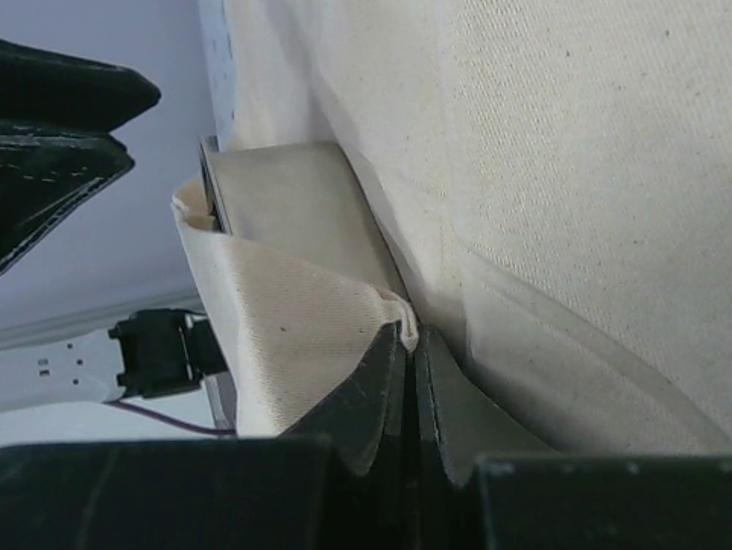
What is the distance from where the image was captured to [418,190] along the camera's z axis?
0.145 meters

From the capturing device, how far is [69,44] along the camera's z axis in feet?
2.212

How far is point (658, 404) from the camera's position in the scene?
3.12 inches

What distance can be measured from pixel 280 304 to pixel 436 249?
47 millimetres

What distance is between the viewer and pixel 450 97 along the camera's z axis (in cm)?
11.8

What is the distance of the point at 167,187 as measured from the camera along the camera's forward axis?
2.845 feet

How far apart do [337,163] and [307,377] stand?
74 millimetres

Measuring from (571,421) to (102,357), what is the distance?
1.873ft

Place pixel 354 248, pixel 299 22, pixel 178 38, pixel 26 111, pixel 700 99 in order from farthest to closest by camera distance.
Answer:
1. pixel 178 38
2. pixel 299 22
3. pixel 26 111
4. pixel 354 248
5. pixel 700 99

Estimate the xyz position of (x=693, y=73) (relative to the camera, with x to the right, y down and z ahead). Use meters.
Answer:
(0.036, -0.022, 0.062)

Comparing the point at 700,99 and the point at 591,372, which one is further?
the point at 591,372

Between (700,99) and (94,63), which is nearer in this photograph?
(700,99)

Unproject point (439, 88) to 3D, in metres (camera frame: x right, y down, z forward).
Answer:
(0.015, -0.039, 0.122)

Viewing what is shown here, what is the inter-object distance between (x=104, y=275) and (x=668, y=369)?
98.3 cm

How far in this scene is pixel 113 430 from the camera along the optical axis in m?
0.856

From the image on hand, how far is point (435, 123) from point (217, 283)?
0.089 metres

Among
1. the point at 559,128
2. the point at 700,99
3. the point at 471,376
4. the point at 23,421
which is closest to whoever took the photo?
the point at 700,99

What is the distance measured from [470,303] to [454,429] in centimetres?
5.0

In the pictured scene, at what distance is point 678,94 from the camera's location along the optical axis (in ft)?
0.213

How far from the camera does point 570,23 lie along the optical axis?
0.262 feet

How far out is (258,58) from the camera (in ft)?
1.053

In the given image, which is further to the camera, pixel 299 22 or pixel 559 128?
pixel 299 22

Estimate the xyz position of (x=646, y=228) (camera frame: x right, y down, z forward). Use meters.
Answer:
(0.036, -0.006, 0.074)
